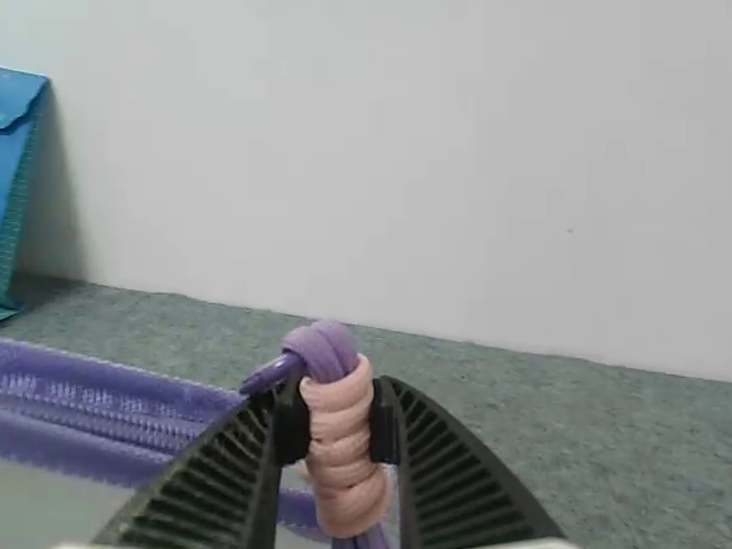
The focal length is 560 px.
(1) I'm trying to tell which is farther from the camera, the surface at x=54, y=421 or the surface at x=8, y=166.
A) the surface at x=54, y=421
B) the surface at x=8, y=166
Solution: B) the surface at x=8, y=166
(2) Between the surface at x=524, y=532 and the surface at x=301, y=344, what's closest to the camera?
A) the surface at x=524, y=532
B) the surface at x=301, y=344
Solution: A) the surface at x=524, y=532
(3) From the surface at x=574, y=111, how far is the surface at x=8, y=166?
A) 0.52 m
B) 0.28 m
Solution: A) 0.52 m
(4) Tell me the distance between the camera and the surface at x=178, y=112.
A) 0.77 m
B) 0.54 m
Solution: B) 0.54 m
